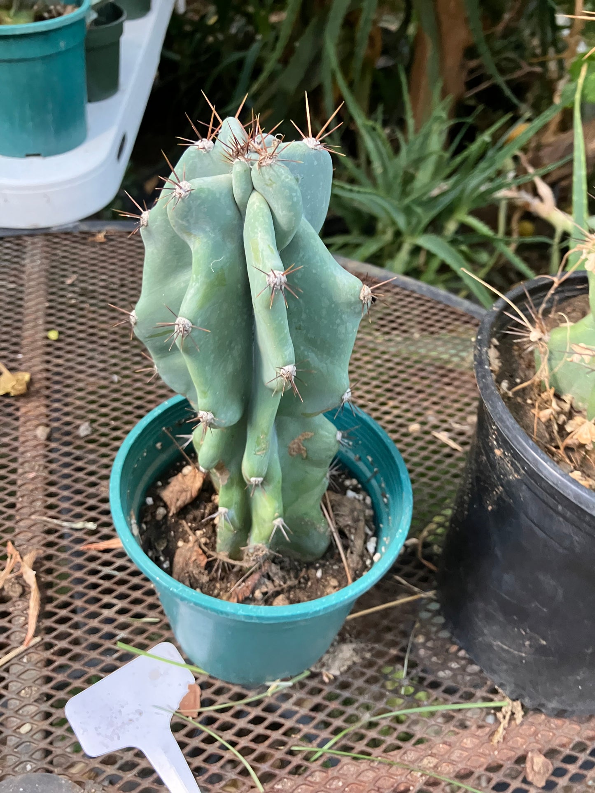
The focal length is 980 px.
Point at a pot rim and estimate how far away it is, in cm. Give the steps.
Pixel: (252, 609)
Opposite edges: (114, 523), (395, 559)
Size in the image = √((395 - 114)² + (559 - 523)²) = 283 px
Real size ≈ 12.7 cm
Depth = focal length · real size / size in the image = 980 · 12.7 / 283 = 44.0 cm
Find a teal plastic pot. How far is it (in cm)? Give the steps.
Pixel: (250, 625)
Opposite edges: (124, 546), (390, 565)
Size in the image = √((390 - 124)² + (565 - 546)²) = 267 px
Real size ≈ 13.1 cm
Depth = focal length · real size / size in the image = 980 · 13.1 / 267 = 48.1 cm
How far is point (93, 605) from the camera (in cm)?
51.4
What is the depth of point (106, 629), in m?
0.501
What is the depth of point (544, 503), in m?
0.442
